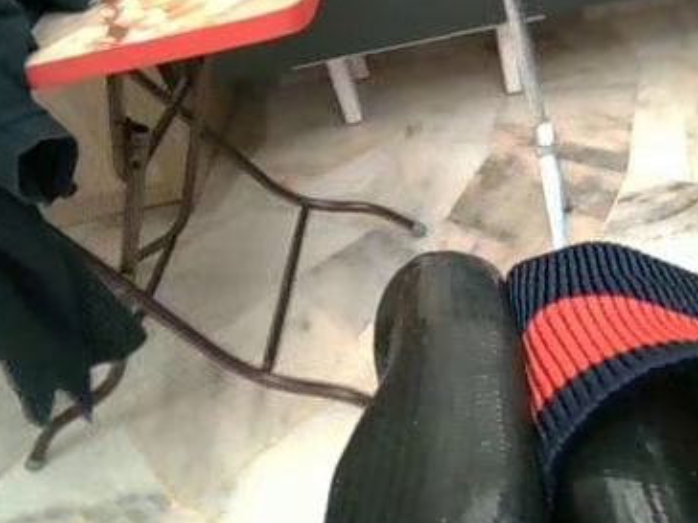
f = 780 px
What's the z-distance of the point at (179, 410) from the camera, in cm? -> ~123.3 cm.
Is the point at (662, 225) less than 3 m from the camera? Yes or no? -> Yes.
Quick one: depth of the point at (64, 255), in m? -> ~0.706 m.
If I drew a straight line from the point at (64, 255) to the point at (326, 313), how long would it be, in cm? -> ~63.7 cm.
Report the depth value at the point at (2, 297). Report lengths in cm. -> ~69.9 cm.
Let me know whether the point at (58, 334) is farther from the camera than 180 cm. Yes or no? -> No.
